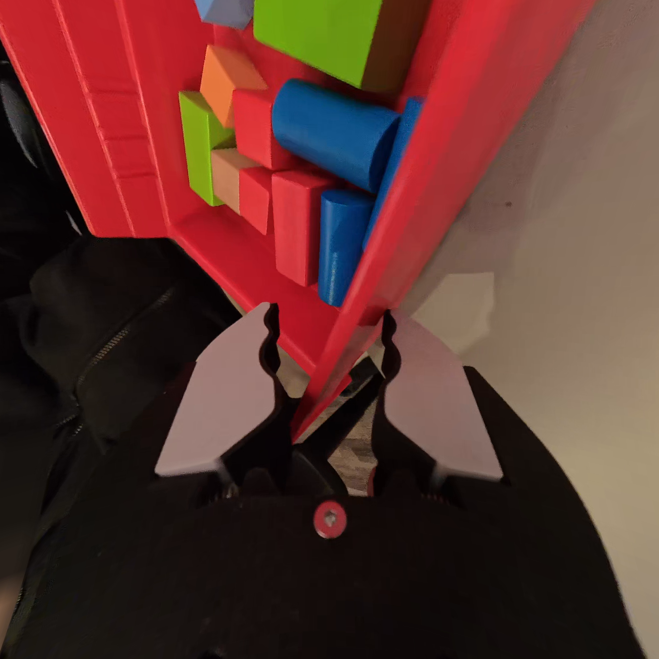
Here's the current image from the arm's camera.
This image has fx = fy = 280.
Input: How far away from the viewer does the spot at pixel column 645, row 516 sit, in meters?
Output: approximately 0.135 meters
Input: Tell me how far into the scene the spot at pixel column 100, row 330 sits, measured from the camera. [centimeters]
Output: approximately 29.2 centimeters
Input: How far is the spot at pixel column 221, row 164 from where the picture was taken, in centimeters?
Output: approximately 16.8 centimeters
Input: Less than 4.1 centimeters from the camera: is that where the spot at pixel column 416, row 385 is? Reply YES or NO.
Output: NO
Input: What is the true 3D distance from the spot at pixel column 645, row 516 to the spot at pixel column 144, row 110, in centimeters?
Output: approximately 34.9 centimeters
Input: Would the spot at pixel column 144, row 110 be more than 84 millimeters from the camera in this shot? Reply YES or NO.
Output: YES
